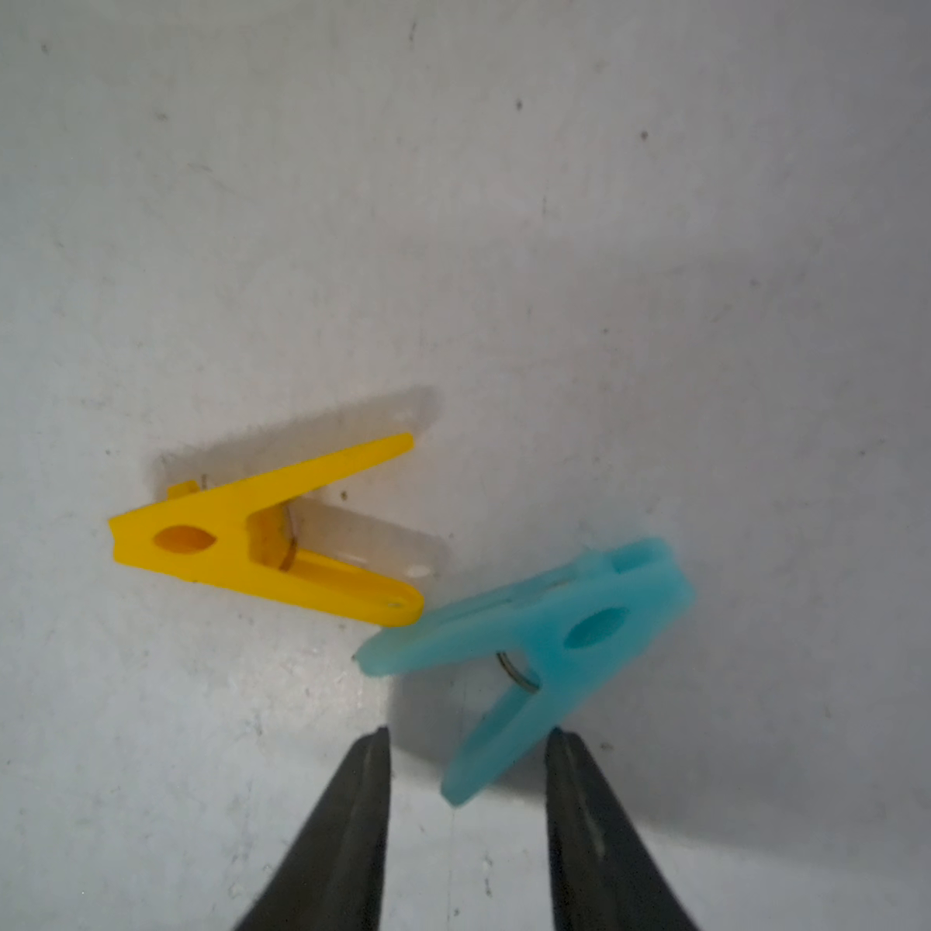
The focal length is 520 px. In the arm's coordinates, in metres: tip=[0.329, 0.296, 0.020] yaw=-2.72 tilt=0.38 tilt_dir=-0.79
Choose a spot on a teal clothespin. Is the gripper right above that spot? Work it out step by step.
Teal clothespin: pixel (549, 645)
Where the gripper would land: (477, 752)
Gap right in the picture ≈ 0.012 m
Gap up in the picture ≈ 0.023 m
Picture right, in the arm's axes = (cos(yaw), sin(yaw)) = (cos(-2.72), sin(-2.72)) = (-0.912, -0.409)
Picture up, in the arm's axes = (-sin(yaw), cos(yaw)) = (0.409, -0.912)
Move = gap right × picture right + gap up × picture up = 0.012 × (-0.912, -0.409) + 0.023 × (0.409, -0.912) = (-0.002, -0.026) m
New position = tip + move = (0.329, 0.296) + (-0.002, -0.026) = (0.327, 0.270) m
Distance to move = √((-0.002)² + (-0.026)²) = 0.026 m
Lined up (within 0.02 m)? 0.026 ≥ 0.02, so no
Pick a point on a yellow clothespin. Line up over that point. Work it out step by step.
Yellow clothespin: pixel (266, 541)
Where the gripper would land: (477, 752)
Gap right in the picture ≈ -0.037 m
Gap up in the picture ≈ 0.038 m
Picture right, in the arm's axes = (cos(yaw), sin(yaw)) = (cos(-2.72), sin(-2.72)) = (-0.912, -0.409)
Picture up, in the arm's axes = (-sin(yaw), cos(yaw)) = (0.409, -0.912)
Move = gap right × picture right + gap up × picture up = -0.037 × (-0.912, -0.409) + 0.038 × (0.409, -0.912) = (0.049, -0.020) m
New position = tip + move = (0.329, 0.296) + (0.049, -0.020) = (0.378, 0.276) m
Distance to move = √(0.049² + (-0.020)²) = 0.053 m
Lined up to begin with (within 0.02 m)? 0.053 ≥ 0.02, so no
